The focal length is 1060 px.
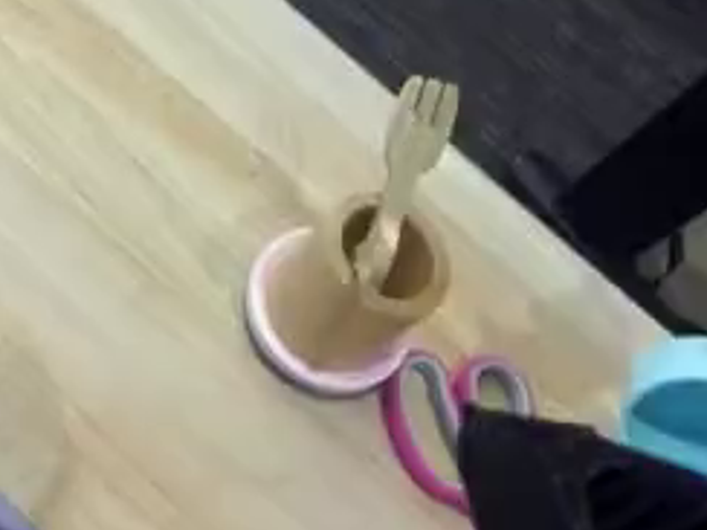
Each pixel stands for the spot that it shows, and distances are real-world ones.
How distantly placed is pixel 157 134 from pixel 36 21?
0.079 metres

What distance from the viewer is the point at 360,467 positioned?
462 mm

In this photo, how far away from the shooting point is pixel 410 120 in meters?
0.427

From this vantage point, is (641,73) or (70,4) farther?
(641,73)

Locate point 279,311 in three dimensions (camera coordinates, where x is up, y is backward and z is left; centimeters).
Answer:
(-2.0, -45.4, 3.2)

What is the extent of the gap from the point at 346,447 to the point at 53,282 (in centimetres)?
14.5

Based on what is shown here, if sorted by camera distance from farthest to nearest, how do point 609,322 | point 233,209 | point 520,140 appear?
point 520,140
point 609,322
point 233,209

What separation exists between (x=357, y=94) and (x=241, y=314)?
149 mm

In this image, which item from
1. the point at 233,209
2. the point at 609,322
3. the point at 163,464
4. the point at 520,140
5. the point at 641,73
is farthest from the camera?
the point at 641,73

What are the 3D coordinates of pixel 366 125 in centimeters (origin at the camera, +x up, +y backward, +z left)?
(7.0, -55.1, -0.5)

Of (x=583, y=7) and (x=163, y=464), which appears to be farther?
(x=583, y=7)

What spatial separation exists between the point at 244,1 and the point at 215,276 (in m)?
0.162

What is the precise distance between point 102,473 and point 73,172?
0.139 meters

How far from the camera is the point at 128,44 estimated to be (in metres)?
0.511

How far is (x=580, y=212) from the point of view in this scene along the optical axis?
1590 mm

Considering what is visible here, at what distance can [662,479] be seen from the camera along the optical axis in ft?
0.506

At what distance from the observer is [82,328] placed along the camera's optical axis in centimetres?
43.5

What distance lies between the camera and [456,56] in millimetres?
1812

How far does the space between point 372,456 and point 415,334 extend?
0.223ft

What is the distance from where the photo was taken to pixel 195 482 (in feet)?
1.397

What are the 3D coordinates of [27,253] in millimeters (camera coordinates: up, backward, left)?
(5, -439, 138)

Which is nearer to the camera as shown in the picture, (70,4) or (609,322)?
(70,4)

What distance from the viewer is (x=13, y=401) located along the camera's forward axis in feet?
1.338
